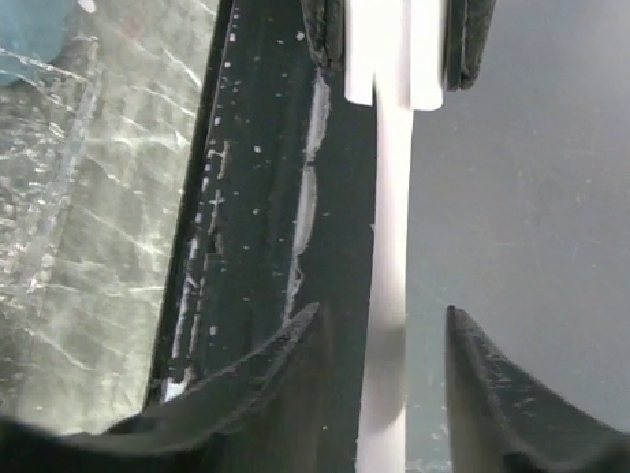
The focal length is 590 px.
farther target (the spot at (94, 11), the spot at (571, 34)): spot at (571, 34)
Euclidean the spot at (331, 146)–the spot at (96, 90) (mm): 144
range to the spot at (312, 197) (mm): 393
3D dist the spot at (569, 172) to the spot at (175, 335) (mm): 335
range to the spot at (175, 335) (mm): 352
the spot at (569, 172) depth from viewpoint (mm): 473
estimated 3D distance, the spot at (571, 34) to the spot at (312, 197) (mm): 309
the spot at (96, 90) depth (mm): 372
